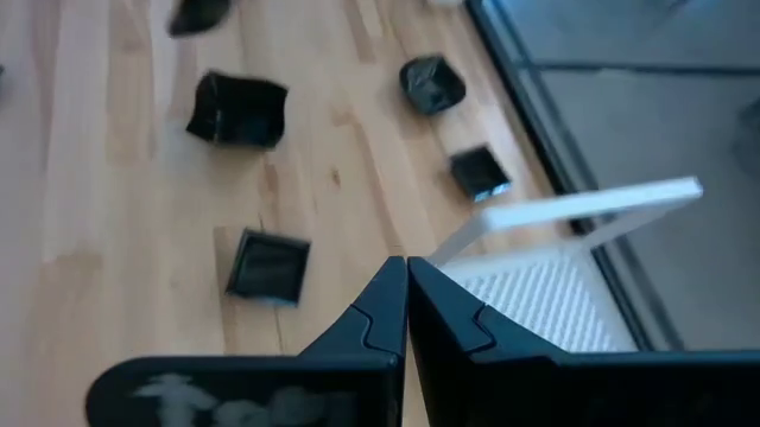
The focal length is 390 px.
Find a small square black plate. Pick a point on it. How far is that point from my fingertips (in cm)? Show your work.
Where the fingertips would meet: pixel (415, 277), depth ≈ 10.9 cm
Small square black plate: pixel (273, 255), depth ≈ 35.3 cm
Forward = object depth - fingertip depth = 35.3 - 10.9 = 24.4 cm
Right of the fingertips ≈ -10.6 cm
Down from the fingertips ≈ 2.2 cm
Distance = sqrt(forward^2 + right^2 + down^2) = sqrt(24.4^2 + (-10.6)^2 + 2.2^2) = 26.7 cm
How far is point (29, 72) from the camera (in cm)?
37.6
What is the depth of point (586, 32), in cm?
229.0
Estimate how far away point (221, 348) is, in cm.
31.7
